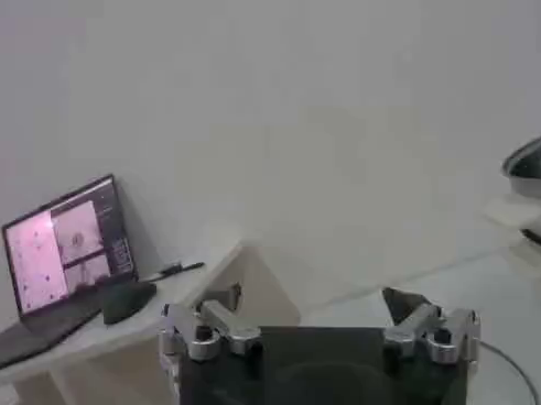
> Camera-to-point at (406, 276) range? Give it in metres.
0.729 meters
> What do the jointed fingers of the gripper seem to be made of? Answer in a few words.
Mostly silver-coloured metal
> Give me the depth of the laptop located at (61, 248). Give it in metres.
0.888 meters
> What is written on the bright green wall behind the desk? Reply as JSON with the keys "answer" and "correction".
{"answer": null, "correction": "The wall is plain and pale, not bright green, and no writing can be seen on it."}
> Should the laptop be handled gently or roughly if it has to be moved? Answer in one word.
Gently
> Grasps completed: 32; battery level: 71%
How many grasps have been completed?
32 grasps have been completed.
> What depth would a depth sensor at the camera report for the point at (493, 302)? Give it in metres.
0.536 meters
